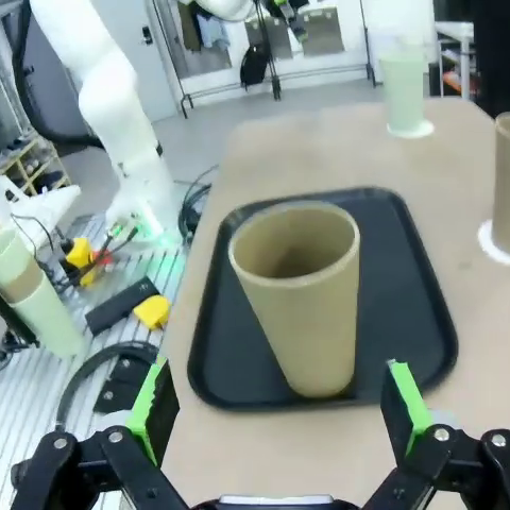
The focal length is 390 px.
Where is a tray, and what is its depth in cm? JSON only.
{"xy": [405, 324], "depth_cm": 37.0}
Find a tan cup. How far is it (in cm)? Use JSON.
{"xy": [294, 252], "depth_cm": 30.0}
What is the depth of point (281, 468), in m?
0.290
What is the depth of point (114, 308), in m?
0.681
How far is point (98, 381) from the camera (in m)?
0.573
